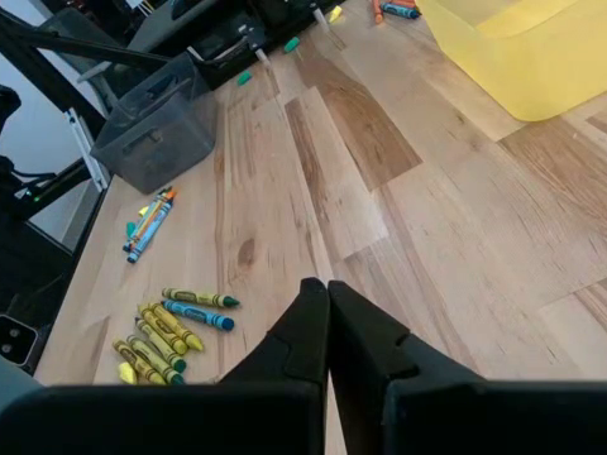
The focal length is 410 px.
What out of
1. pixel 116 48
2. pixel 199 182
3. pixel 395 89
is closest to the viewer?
pixel 395 89

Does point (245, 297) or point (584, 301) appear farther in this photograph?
point (245, 297)

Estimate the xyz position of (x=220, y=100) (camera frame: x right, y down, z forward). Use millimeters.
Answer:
(-128, -196, 630)

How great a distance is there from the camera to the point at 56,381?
359mm

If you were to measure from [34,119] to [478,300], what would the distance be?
12.181ft

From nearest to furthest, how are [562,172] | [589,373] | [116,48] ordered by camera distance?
[589,373], [562,172], [116,48]

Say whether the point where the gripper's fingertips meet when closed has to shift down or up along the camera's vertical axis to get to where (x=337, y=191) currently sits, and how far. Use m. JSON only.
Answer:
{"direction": "up", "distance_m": 0.047}

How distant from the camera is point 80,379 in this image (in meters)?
0.341

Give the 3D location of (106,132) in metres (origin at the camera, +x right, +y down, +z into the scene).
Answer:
(-0.266, -0.129, 0.544)

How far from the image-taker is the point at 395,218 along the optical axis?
0.276 metres

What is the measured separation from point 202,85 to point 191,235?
289 millimetres

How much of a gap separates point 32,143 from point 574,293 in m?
3.675

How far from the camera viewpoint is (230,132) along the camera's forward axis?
0.526 meters

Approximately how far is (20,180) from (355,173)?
0.730 m

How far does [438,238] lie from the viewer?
24.7cm

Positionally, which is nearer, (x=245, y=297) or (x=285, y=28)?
(x=245, y=297)

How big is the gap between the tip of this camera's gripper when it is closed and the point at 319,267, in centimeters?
17.3

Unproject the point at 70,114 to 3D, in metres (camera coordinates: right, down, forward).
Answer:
(-0.386, -0.187, 0.662)

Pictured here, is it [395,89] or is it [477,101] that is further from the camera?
[395,89]

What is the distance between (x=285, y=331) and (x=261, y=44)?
0.647 m

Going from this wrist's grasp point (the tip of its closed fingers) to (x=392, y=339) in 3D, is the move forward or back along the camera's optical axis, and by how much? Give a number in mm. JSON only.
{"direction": "back", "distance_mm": 38}

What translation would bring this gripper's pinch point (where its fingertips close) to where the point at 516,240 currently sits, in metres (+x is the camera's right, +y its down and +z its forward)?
(0.105, -0.011, 0.110)

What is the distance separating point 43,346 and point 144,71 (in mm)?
450

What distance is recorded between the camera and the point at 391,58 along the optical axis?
16.84 inches

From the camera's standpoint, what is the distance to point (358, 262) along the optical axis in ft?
0.875

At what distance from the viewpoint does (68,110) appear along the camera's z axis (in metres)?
0.662

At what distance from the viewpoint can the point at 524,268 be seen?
207 millimetres
